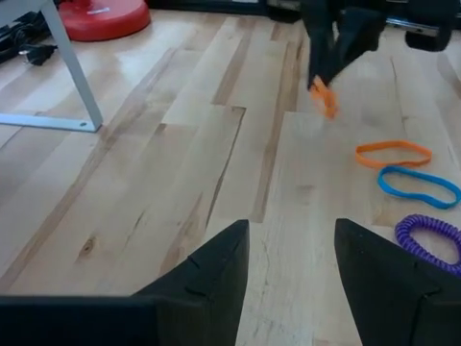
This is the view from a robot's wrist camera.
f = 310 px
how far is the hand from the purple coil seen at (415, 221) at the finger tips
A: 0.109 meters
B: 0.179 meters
B: 0.179 meters
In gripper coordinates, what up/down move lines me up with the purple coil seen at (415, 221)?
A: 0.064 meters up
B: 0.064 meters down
B: 0.064 meters down
